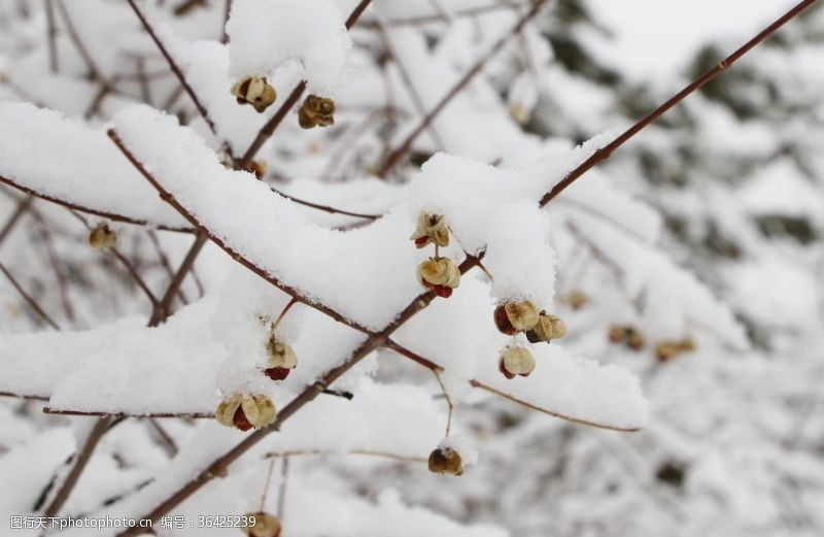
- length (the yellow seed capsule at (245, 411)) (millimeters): 11
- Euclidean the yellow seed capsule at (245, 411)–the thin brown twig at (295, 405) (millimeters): 22
